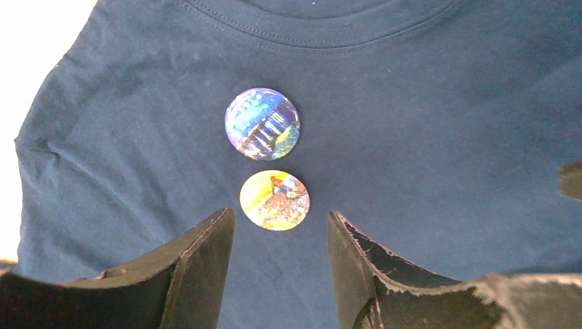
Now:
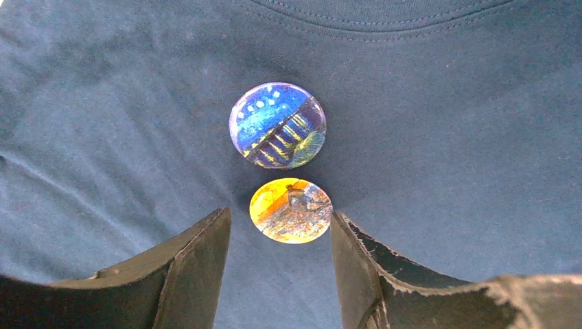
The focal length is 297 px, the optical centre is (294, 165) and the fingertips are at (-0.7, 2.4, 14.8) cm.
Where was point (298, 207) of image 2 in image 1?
[280, 195]
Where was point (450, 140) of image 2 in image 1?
[404, 131]
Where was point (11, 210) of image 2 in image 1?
[58, 198]
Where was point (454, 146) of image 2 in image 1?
[408, 137]
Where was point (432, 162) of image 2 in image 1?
[391, 151]
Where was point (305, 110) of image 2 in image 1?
[281, 108]
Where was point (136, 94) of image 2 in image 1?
[157, 102]
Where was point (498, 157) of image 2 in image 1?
[448, 146]
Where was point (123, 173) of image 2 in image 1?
[144, 167]
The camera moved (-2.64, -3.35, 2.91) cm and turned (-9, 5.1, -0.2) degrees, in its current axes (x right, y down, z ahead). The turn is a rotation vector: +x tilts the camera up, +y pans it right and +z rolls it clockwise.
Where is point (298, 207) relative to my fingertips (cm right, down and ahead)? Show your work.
In image 1: (280, 195)
Lens distortion: small
With the camera's turn undone = (280, 195) rotated by (9, -5.1, 0.2) degrees = (253, 148)
Shift in y = 148 - 207 = -59 px
Pixels from centre = 148 - 165 = -17 px
Depth = (focal length * move down - pixels from centre * move ahead) / shift = (297 * (-3.35) - (-17) * 2.91) / (-59) = (-994.95 - (-49.47)) / (-59) = -945.48 / (-59) = 16.0 cm
Right of the camera = (x - centre x) * depth / focal length = (298 - 294) * 16.0 / 297 = 0.2 cm
Down from the camera = (y - centre y) * depth / focal length = (207 - 165) * 16.0 / 297 = 2.3 cm
From the fingertips = (right, down, depth) - fingertips = (0.2, 2.3, 16.0) - (-0.7, 2.4, 14.8) = (0.9, -0.1, 1.2) cm
Between the fingers? maybe
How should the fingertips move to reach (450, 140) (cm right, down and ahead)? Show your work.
In image 1: (404, 131)
Lens distortion: small
With the camera's turn undone = (404, 131) rotated by (9, -5.1, 0.2) degrees = (378, 84)
Shift in x = 378 - 450 = -72 px
Pixels from centre = 378 - 294 = 84 px
Depth = (focal length * move right - pixels from centre * move ahead) / shift = (297 * (-2.64) - 84 * 2.91) / (-72) = (-784.08 - 244.44) / (-72) = -1028.52 / (-72) = 14.3 cm
Right of the camera = (x - centre x) * depth / focal length = (450 - 294) * 14.3 / 297 = 7.5 cm
Down from the camera = (y - centre y) * depth / focal length = (140 - 165) * 14.3 / 297 = -1.2 cm
From the fingertips = (right, down, depth) - fingertips = (7.5, -1.2, 14.3) - (-0.7, 2.4, 14.8) = (8.2, -3.6, -0.5) cm
Between the fingers? no
